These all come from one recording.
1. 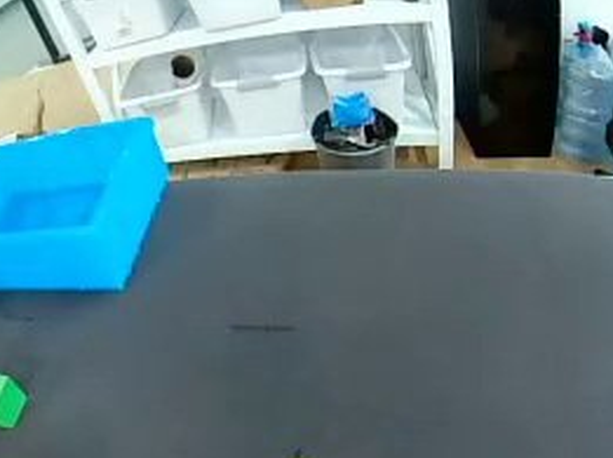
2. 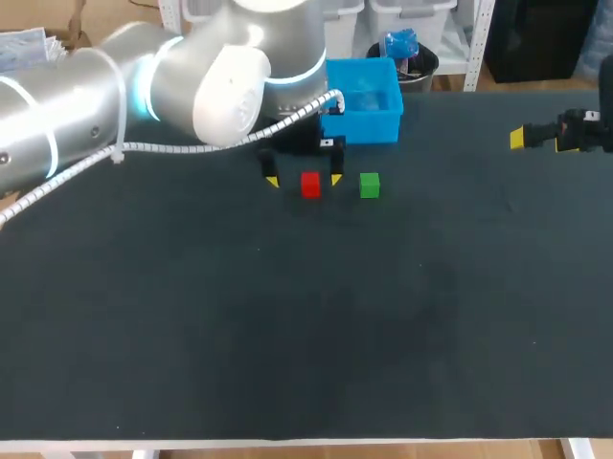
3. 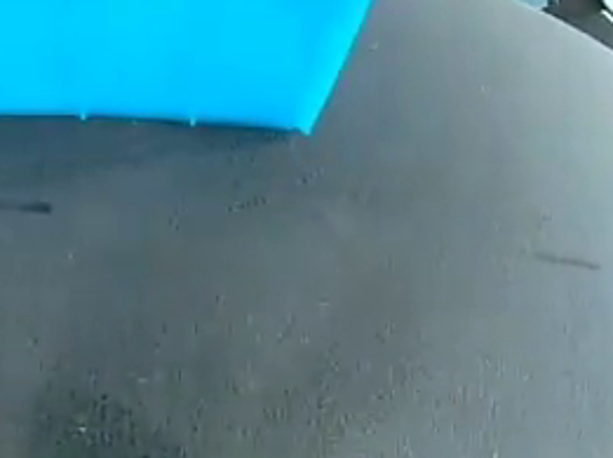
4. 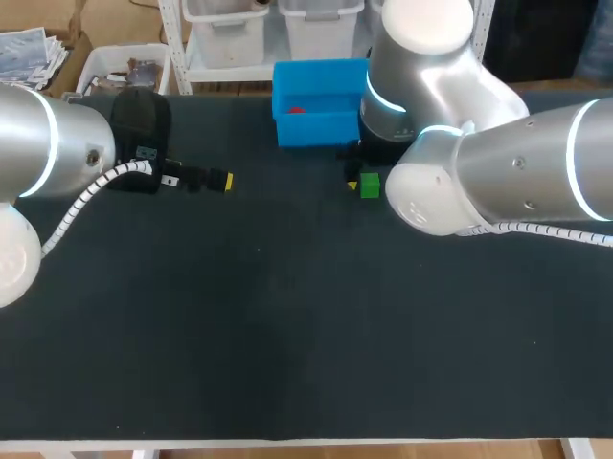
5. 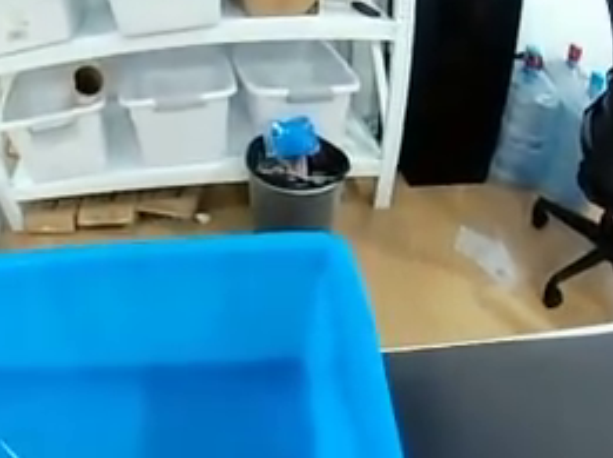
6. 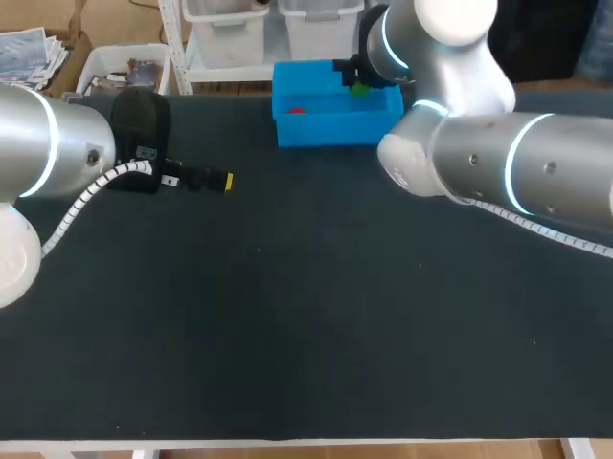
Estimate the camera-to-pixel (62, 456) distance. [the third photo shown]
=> around 9.7 centimetres
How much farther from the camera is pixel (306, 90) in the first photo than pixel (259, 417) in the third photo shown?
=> 145.4 centimetres
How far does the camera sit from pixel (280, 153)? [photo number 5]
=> around 121.0 centimetres
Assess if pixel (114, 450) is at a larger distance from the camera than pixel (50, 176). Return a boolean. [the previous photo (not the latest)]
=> false
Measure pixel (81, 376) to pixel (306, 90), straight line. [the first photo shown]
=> around 137.7 centimetres
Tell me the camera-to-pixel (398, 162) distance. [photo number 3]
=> around 16.9 centimetres
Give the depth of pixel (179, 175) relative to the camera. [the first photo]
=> around 175.0 centimetres
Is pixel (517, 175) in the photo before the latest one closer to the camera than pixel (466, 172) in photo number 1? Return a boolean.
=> false
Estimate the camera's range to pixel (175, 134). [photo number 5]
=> around 124.8 centimetres
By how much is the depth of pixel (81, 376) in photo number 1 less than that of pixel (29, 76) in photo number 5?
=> 92.4 centimetres
